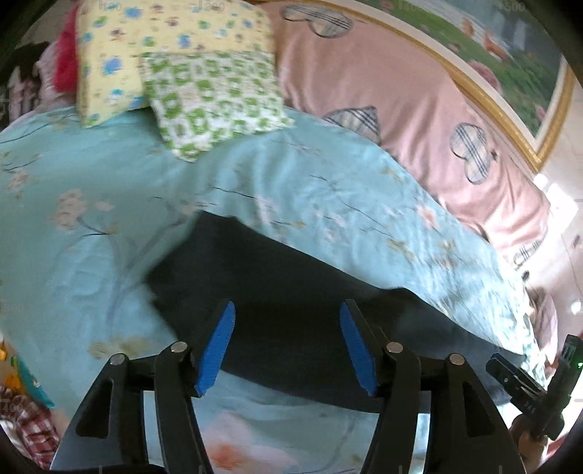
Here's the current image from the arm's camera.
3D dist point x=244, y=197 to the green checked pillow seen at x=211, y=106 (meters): 0.195
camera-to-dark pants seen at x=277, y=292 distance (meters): 0.202
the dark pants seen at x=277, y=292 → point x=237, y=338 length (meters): 0.056
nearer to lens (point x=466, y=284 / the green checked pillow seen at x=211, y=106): green checked pillow seen at x=211, y=106
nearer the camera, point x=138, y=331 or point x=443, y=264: point x=138, y=331
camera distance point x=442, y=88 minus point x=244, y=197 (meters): 0.082
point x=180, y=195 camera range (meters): 0.268
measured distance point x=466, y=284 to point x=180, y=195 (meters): 0.584
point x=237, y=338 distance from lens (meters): 0.168
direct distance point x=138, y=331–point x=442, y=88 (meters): 0.794
